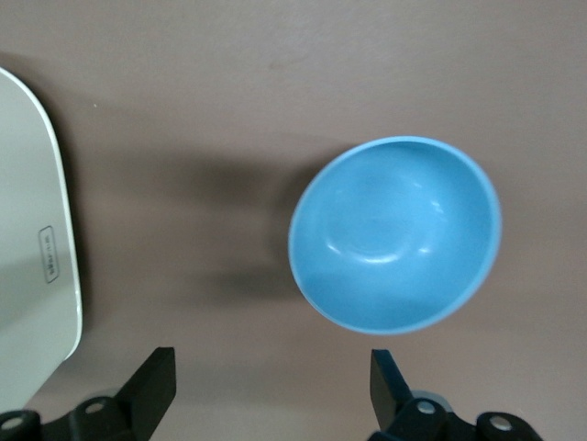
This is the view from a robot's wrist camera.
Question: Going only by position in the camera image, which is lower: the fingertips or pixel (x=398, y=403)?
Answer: pixel (x=398, y=403)

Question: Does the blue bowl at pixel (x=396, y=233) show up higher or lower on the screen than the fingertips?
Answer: higher

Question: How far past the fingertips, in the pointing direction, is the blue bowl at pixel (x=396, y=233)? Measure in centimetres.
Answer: 10.6 centimetres

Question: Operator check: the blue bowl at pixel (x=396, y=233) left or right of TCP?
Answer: right

